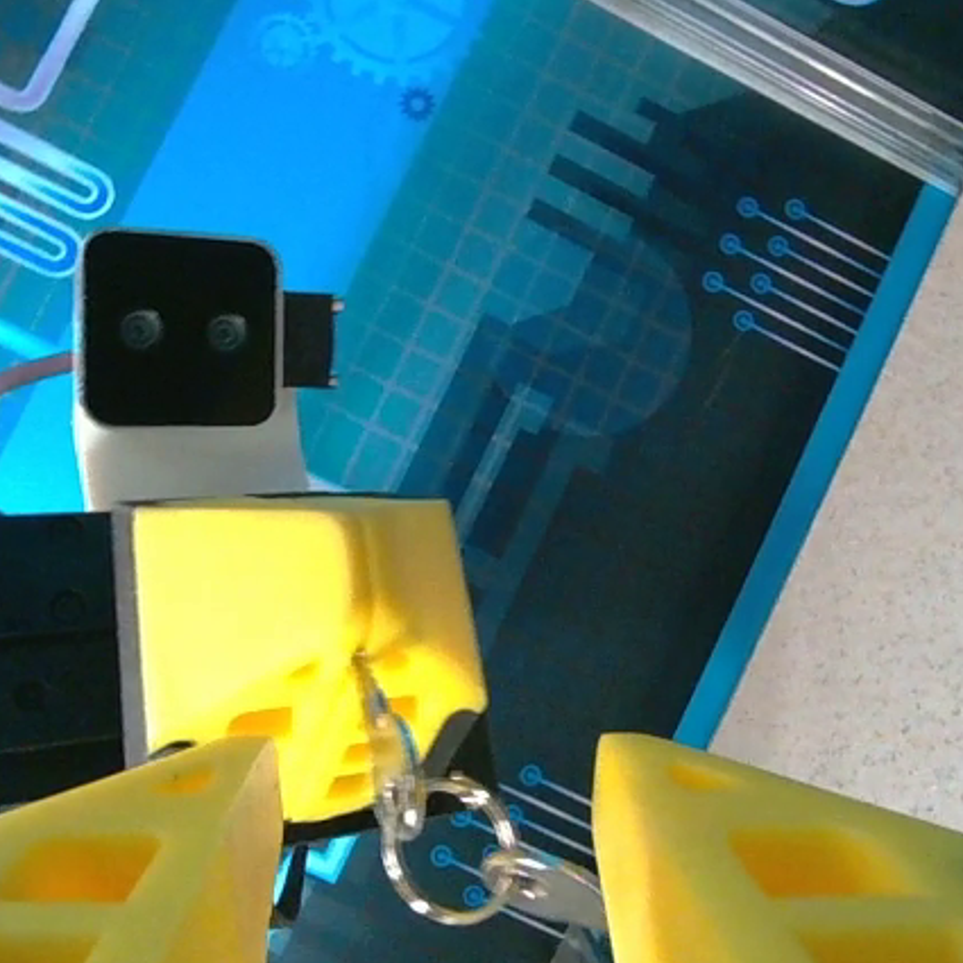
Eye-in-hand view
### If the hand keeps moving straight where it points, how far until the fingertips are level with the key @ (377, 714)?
The key @ (377, 714): 0.029 metres.

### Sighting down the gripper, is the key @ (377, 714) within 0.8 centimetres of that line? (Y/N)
N.

